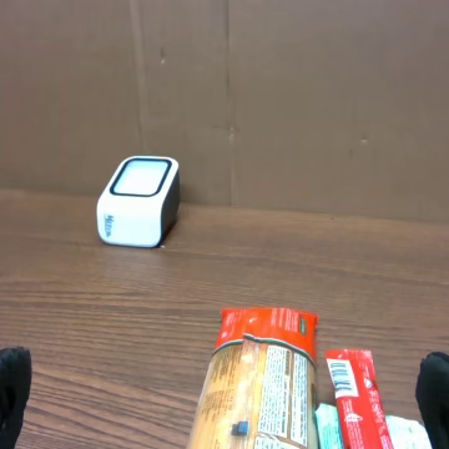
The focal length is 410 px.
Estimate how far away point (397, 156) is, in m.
0.56
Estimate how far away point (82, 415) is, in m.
0.30
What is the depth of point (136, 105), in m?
0.63
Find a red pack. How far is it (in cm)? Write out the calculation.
Pixel: (361, 412)
Opposite edges: (336, 404), (378, 395)
Span in the image = √((378 - 336)² + (404 - 395)²) = 43 px
Actual span ≈ 2.8 cm
Depth = focal length · actual span / span in the image = 410 · 2.8 / 43 = 26.7 cm
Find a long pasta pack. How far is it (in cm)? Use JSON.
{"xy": [256, 409], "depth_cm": 25.8}
